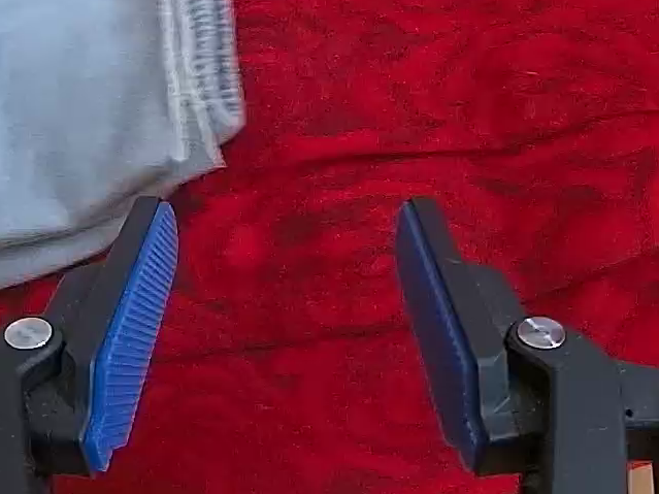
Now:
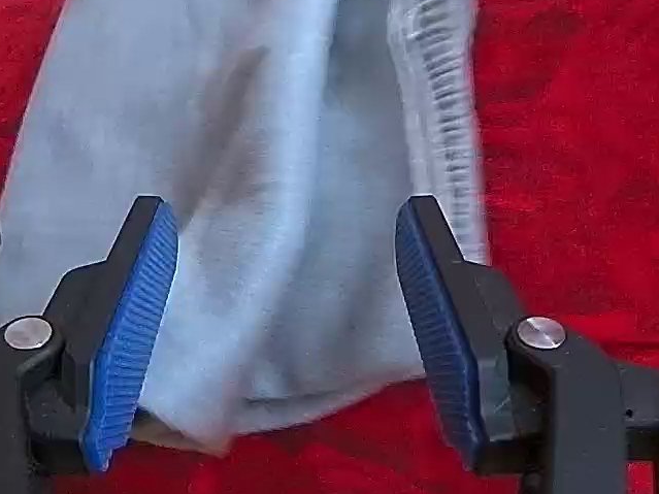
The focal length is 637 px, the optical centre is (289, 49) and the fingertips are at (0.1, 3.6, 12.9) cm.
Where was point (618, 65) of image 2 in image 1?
out of view
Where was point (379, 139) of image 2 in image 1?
[137, 11]
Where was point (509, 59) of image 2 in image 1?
out of view
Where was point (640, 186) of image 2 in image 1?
[379, 32]
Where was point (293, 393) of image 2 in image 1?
[78, 224]
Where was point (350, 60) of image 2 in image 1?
out of view
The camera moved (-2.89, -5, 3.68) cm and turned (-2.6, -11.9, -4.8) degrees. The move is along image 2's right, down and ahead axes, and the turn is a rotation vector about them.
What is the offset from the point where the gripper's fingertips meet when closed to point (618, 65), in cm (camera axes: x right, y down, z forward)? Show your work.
In image 1: out of view, so can't triangulate
Depth by eye: about 18.8 cm
Right of the camera: about 10.7 cm
Down from the camera: about 0.5 cm
Offset = (right, down, depth) - fingertips = (10.7, 0.5, 18.8) - (0.1, 3.6, 12.9) = (10.6, -3.1, 5.9) cm
Between the fingers? no
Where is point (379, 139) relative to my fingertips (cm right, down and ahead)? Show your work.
In image 1: (137, 11)
Lens distortion: small
Corrected for the turn = (137, 11) rotated by (2.6, 11.9, 4.8) degrees = (276, -24)
Disparity in y = -24 - 139 = -163 px
Pixels from centre = -24 - 49 = -73 px
Depth = (focal length * move down - pixels from centre * move ahead) / disparity = (637 * (-5) - (-73) * 3.68) / (-163) = (-3185 - (-268.64)) / (-163) = -2916.36 / (-163) = 17.9 cm
Right of the camera = (x - centre x) * depth / focal length = (379 - 289) * 17.9 / 637 = 2.5 cm
Down from the camera = (y - centre y) * depth / focal length = (139 - 49) * 17.9 / 637 = 2.5 cm
Offset = (right, down, depth) - fingertips = (2.5, 2.5, 17.9) - (0.1, 3.6, 12.9) = (2.4, -1.1, 5.0) cm
Between the fingers? no
